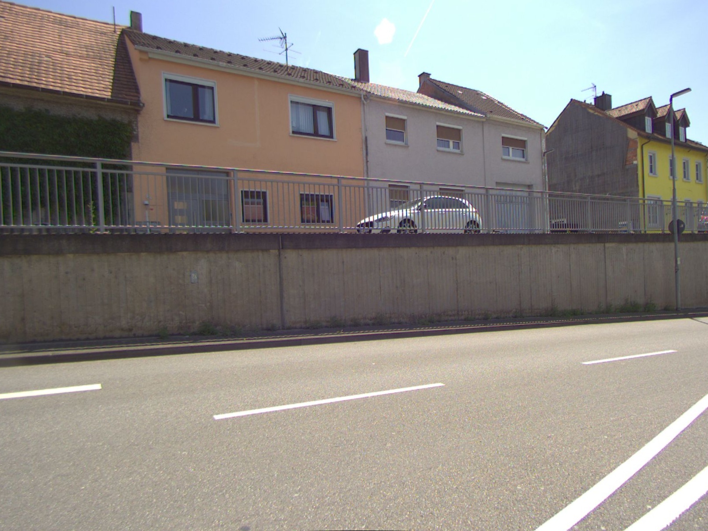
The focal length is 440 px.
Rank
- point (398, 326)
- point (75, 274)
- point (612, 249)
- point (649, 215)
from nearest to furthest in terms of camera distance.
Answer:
1. point (75, 274)
2. point (398, 326)
3. point (612, 249)
4. point (649, 215)

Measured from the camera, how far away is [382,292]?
10781mm

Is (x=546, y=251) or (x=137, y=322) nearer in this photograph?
(x=137, y=322)

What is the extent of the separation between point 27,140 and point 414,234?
11.4 meters

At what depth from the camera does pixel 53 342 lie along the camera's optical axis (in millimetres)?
7381

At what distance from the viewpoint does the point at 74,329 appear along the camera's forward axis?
766cm

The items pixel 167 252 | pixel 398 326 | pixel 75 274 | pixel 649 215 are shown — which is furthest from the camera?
pixel 649 215

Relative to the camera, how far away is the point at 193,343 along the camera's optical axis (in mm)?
7629

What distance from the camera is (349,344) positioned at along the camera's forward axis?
27.9ft

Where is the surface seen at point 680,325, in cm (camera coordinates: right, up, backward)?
(935, -165, -1226)

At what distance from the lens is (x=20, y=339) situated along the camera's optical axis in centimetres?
731

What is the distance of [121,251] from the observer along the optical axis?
7.99m

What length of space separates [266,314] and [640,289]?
1484 centimetres

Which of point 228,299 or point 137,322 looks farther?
point 228,299

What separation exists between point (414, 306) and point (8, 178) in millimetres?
11942

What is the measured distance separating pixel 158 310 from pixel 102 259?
4.20 ft

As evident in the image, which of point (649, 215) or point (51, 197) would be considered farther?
point (649, 215)

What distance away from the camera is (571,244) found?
14576 millimetres

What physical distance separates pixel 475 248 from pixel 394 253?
2787 mm

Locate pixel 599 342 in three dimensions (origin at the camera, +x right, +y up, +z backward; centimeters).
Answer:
(526, -158, -922)

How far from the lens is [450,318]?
38.5 ft

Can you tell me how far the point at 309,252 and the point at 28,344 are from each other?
5286 mm

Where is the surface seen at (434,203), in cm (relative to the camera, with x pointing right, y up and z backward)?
(217, 160, -1168)
